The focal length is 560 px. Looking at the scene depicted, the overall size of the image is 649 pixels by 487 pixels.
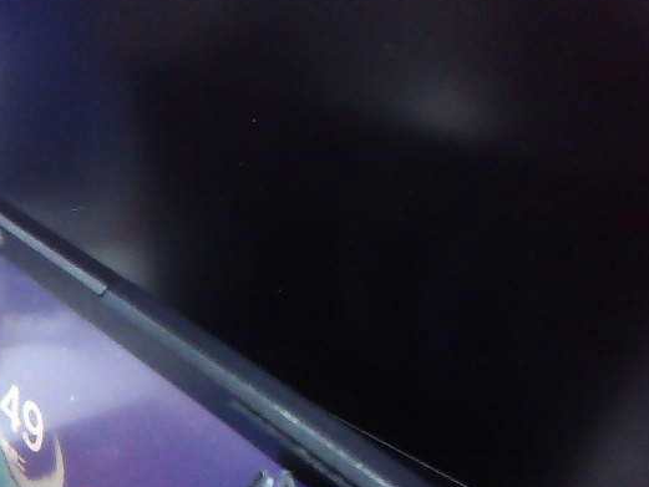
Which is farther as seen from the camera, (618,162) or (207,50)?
(207,50)

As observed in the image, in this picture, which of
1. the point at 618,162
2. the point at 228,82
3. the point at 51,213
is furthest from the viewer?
the point at 51,213

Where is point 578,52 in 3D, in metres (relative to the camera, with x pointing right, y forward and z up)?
(0.073, 0.165, 0.055)

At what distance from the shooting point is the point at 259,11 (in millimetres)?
217

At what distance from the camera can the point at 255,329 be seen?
27.5 cm

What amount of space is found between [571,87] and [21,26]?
27.1cm

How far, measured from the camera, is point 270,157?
23.6cm

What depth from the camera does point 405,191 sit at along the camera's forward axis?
20.8 centimetres

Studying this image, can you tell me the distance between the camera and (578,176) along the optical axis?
0.575 ft

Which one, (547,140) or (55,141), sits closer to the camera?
(547,140)

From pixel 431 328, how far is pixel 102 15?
0.202m

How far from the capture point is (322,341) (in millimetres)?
254

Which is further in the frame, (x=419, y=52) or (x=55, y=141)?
(x=55, y=141)

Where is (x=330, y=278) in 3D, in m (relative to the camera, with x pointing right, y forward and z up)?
(0.003, 0.240, -0.015)

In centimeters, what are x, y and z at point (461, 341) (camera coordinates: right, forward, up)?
(5.3, 21.6, -3.8)

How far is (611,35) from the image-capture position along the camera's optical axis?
0.159m

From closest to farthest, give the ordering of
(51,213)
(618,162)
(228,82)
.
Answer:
(618,162), (228,82), (51,213)

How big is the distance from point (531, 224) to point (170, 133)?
0.165 metres

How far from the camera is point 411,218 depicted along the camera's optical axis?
8.29 inches

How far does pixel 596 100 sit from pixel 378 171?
0.076 meters

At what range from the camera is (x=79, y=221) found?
0.325 meters

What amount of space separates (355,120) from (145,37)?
110 millimetres

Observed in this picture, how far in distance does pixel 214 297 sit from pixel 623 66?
7.90 inches
